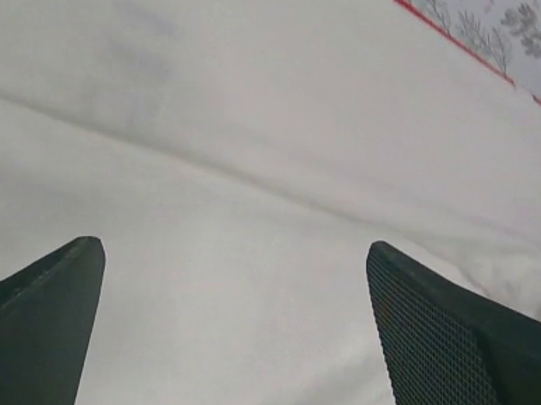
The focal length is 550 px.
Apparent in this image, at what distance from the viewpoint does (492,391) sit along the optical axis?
78mm

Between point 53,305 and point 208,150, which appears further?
point 208,150

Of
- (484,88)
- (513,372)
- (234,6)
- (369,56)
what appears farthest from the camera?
(484,88)

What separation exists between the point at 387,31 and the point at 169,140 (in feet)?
0.42

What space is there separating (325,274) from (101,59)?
150mm

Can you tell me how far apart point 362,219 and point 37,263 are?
19.6 cm

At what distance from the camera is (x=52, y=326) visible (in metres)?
0.11

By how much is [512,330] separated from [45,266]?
0.09 meters

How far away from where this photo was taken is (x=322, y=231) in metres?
0.27

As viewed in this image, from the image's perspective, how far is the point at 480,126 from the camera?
0.32 meters

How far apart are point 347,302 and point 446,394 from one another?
7.76 inches

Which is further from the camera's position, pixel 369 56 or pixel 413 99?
pixel 413 99

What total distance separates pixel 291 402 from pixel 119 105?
17.3cm

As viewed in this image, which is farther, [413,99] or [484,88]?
[484,88]

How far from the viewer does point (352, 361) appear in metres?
0.30

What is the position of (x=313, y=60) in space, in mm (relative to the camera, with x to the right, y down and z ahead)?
(20, -66, 255)

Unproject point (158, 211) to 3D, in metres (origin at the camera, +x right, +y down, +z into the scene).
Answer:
(-0.047, 0.004, 0.227)

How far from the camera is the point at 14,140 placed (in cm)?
19.2

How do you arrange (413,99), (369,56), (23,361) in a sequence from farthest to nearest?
(413,99) → (369,56) → (23,361)

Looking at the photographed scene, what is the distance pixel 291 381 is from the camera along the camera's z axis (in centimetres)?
28.2

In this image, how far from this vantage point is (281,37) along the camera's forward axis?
9.60 inches

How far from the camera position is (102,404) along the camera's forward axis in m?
0.23

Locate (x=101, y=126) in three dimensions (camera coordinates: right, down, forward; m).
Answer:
(-0.066, -0.030, 0.208)
